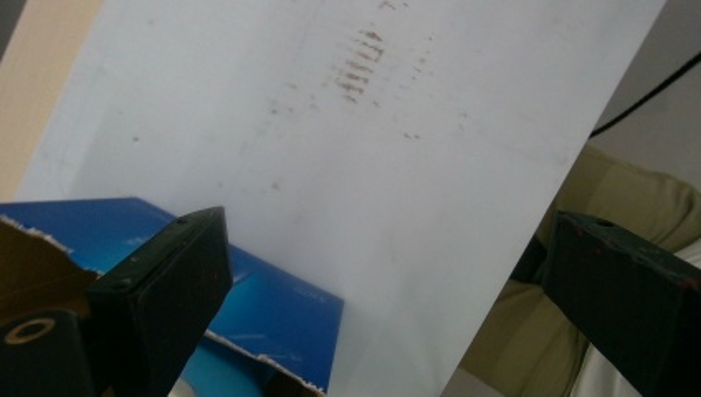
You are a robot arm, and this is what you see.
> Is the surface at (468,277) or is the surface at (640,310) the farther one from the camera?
surface at (468,277)
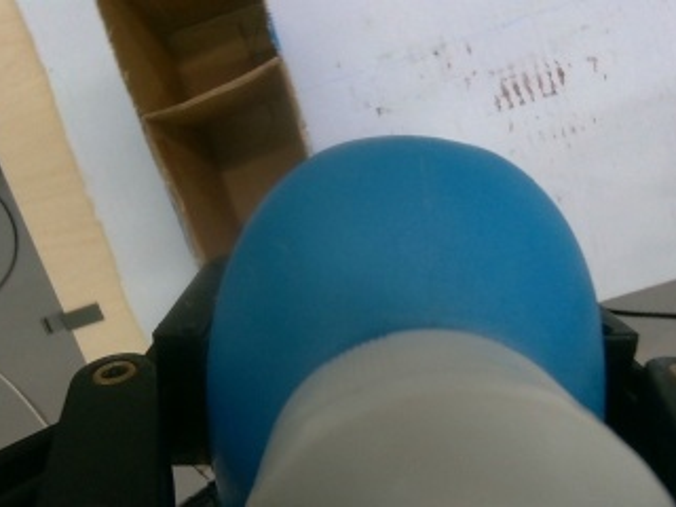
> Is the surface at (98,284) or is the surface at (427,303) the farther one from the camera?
surface at (98,284)
